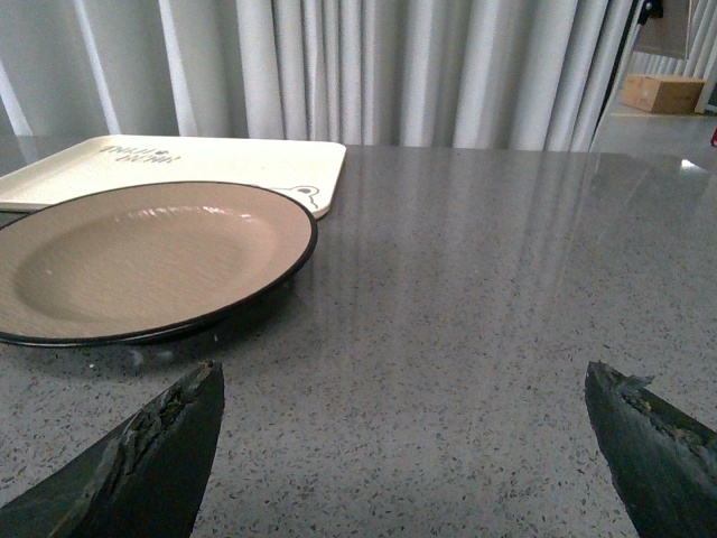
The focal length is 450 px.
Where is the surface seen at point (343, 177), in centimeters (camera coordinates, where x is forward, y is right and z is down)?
(56.8, -2.0, -12.3)

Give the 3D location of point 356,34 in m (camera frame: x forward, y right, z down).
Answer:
(0.627, -0.003, -0.340)

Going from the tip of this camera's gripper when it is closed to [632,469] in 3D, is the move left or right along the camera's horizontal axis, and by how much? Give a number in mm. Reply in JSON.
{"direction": "right", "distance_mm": 45}

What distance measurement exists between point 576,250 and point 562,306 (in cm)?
10.3

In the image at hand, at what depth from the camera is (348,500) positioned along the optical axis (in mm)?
194

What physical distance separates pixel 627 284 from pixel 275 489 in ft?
1.029

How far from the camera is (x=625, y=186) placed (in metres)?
0.561

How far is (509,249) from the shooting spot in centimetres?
40.8

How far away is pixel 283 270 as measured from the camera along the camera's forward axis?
0.872 feet

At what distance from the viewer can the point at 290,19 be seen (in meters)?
0.617

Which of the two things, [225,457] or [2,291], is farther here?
[2,291]

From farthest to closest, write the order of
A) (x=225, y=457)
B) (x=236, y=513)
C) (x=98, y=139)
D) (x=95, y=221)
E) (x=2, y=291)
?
(x=98, y=139)
(x=95, y=221)
(x=2, y=291)
(x=225, y=457)
(x=236, y=513)

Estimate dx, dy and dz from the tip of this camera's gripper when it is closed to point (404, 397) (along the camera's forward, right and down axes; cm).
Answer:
(14.6, 1.8, 4.5)

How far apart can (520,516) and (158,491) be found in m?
0.168

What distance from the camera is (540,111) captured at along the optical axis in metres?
0.691

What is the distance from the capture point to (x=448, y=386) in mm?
255

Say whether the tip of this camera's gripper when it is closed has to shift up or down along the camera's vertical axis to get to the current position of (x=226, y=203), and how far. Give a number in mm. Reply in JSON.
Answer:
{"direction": "up", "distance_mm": 84}

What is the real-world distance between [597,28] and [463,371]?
1.945ft

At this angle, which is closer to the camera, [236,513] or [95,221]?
[236,513]

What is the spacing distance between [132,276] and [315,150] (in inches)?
15.63

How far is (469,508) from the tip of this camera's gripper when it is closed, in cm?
12.7

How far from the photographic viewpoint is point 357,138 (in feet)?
2.351

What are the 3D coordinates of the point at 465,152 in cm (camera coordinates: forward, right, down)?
(68.3, 16.3, -18.6)

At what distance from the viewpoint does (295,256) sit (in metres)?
0.286

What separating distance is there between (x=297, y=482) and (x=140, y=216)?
0.894ft

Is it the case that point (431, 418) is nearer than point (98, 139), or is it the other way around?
point (431, 418)

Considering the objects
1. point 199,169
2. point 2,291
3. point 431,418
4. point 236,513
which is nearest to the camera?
point 236,513
